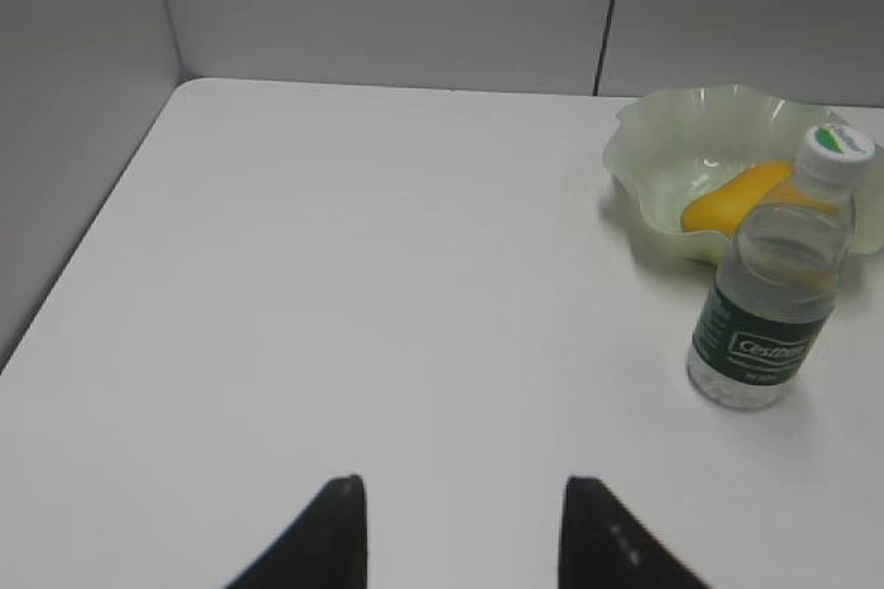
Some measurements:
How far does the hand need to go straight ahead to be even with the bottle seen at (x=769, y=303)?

The gripper's remaining advance to be level with the bottle seen at (x=769, y=303) is 0.265 meters.

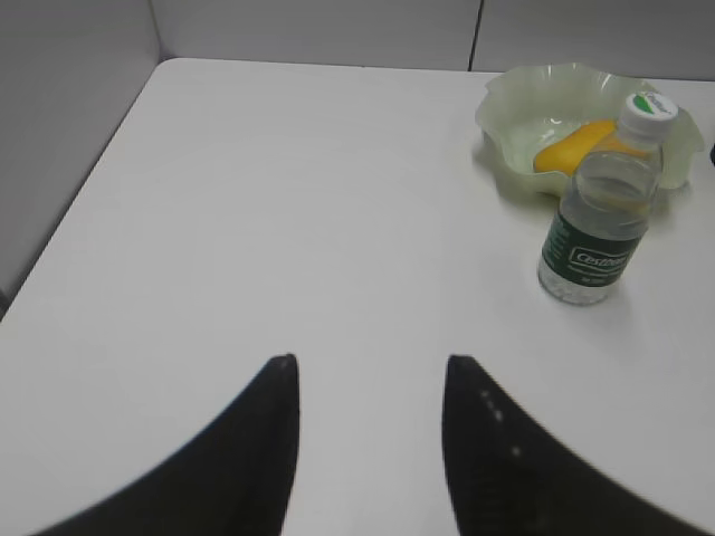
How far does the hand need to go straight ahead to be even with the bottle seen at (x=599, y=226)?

The gripper's remaining advance to be level with the bottle seen at (x=599, y=226) is 0.266 meters.

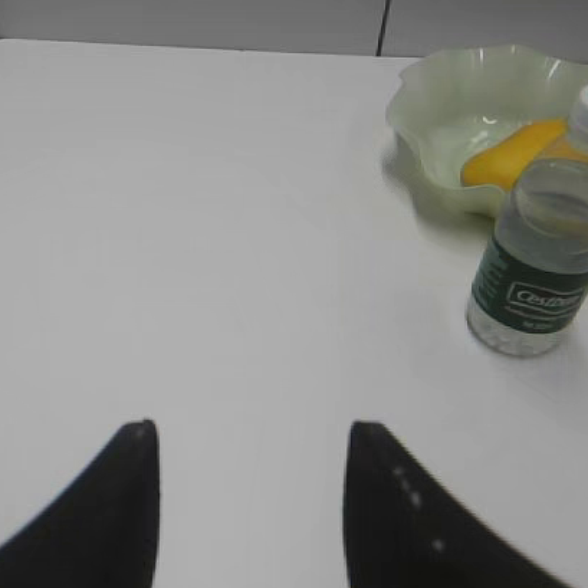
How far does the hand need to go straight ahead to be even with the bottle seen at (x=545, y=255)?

The gripper's remaining advance to be level with the bottle seen at (x=545, y=255) is 0.266 meters.

